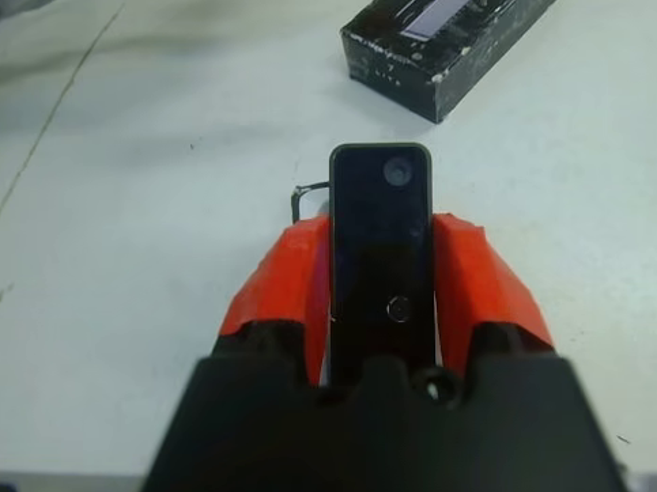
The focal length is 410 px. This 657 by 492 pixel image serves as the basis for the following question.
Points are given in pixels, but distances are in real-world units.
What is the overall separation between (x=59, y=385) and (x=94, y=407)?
1.8 centimetres

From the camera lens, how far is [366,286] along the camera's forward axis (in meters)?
0.115

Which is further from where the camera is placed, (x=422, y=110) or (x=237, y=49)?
(x=237, y=49)

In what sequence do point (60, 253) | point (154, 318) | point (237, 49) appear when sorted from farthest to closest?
point (237, 49) → point (60, 253) → point (154, 318)

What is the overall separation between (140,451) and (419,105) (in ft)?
0.528

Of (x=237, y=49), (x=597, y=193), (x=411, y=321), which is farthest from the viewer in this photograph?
(x=237, y=49)

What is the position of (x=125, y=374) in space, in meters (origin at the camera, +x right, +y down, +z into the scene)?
(-0.071, 0.046, 0.151)

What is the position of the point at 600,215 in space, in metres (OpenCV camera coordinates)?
(0.096, -0.011, 0.133)

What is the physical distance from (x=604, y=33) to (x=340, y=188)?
5.88 inches

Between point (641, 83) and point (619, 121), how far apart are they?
2.3cm

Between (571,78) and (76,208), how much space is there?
0.724ft

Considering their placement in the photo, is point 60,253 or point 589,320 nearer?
point 589,320

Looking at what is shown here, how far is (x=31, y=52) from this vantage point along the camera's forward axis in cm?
26.1

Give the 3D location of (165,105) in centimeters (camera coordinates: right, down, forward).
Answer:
(-7.8, -6.8, 21.1)

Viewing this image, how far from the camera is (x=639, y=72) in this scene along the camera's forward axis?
6.11 inches

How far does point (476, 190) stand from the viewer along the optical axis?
149 mm

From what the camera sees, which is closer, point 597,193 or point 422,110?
point 597,193

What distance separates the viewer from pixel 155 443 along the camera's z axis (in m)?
0.137

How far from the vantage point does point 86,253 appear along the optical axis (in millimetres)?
181

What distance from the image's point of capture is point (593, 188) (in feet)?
0.453

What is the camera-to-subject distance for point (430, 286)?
0.366 feet

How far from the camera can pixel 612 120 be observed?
0.149 metres
